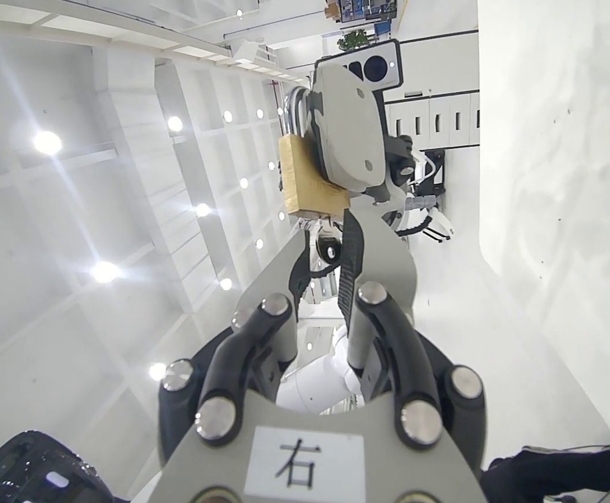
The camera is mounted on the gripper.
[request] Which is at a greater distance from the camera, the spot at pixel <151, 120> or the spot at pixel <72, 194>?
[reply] spot at pixel <151, 120>
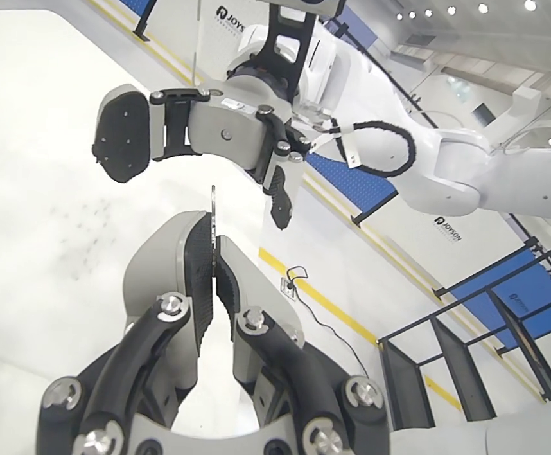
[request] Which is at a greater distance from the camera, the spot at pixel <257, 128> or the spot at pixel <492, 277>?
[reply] spot at pixel <492, 277>
